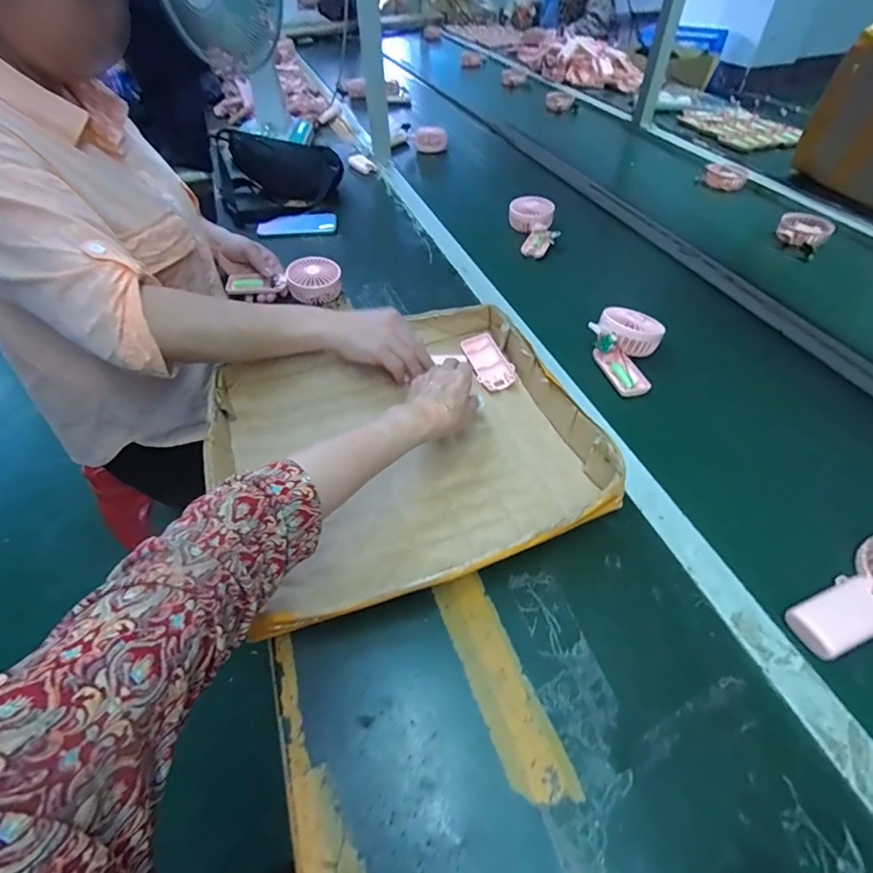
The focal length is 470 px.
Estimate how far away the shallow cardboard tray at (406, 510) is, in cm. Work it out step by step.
Edges: (209, 487), (564, 390)
Actual size ≈ 42.8 cm
Size in pixels = √((564 − 209)² + (487 − 390)²) = 368 px
Distance = focal length × actual size / size in pixels = 470 × 42.8 / 368 = 54.7 cm
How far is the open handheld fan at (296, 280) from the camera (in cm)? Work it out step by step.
Edges: (226, 280), (341, 280)
Actual size ≈ 19.3 cm
Size in pixels = 341 − 226 = 115 px
Distance = focal length × actual size / size in pixels = 470 × 19.3 / 115 = 78.9 cm
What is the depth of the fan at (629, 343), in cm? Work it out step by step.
Edges: (626, 308), (626, 397)
Actual size ≈ 12.5 cm
Size in pixels = 397 − 308 = 89 px
Distance = focal length × actual size / size in pixels = 470 × 12.5 / 89 = 66.0 cm
